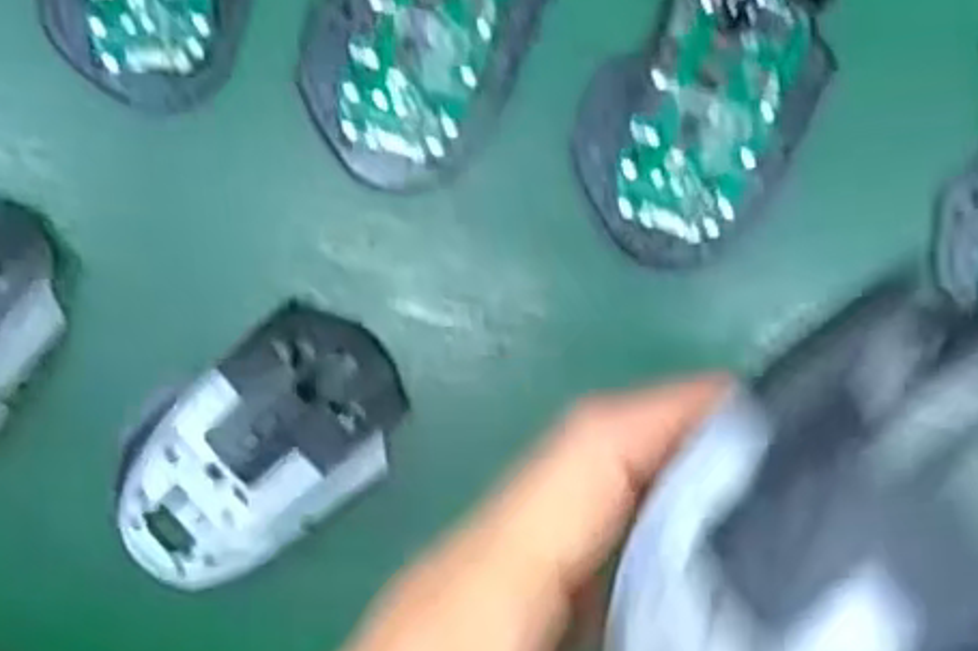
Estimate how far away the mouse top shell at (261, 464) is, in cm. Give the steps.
Opposite edges: (128, 556), (385, 347)
True span: about 11.9 cm
Span in pixels = sqrt((385 - 128)^2 + (556 - 347)^2) = 331 px
Focal length: about 1290 px
Distance = focal length * true span / span in pixels = 1290 * 11.9 / 331 = 46.4 cm
